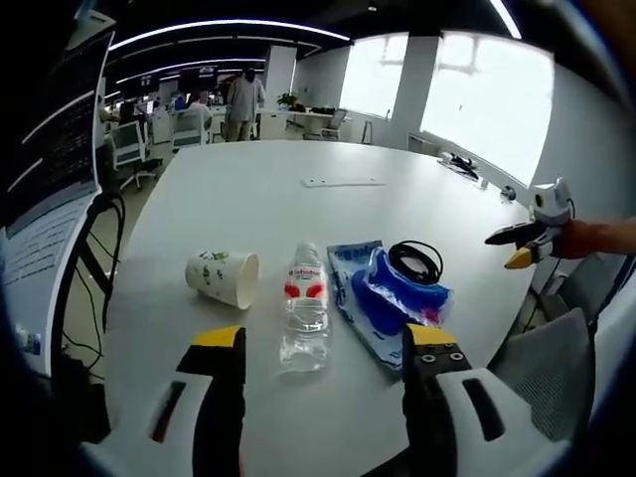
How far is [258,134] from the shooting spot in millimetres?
2798

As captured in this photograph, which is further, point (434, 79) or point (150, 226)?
point (434, 79)

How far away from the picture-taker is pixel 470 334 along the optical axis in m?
0.246

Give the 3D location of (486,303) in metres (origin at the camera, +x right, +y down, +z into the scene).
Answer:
(0.312, 0.128, 0.301)

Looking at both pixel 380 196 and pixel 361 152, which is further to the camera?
pixel 361 152

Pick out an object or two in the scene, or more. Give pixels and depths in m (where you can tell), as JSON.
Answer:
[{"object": "white table", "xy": [258, 189], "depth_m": 0.509}, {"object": "blue plastic packet", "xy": [388, 298], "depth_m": 0.252}, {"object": "clear water bottle", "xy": [304, 316]}, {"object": "paper cup", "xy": [223, 277], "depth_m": 0.207}, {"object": "flat white strip", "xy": [340, 182], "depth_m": 0.619}, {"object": "grey chair", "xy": [551, 351]}]

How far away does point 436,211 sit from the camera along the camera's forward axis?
1.924 ft

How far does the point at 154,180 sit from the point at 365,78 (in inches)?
161.23

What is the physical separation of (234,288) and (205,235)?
0.190 m

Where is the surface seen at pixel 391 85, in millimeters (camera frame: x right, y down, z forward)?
(1159, -2649, 2840)

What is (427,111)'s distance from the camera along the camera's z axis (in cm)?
237.8

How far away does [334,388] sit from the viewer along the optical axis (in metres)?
0.182

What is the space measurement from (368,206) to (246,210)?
294mm

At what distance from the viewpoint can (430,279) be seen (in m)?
0.300

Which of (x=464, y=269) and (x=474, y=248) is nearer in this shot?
(x=464, y=269)

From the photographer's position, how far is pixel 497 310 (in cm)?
28.6

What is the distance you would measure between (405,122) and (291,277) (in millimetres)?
3336

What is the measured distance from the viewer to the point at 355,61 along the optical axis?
10.854 ft
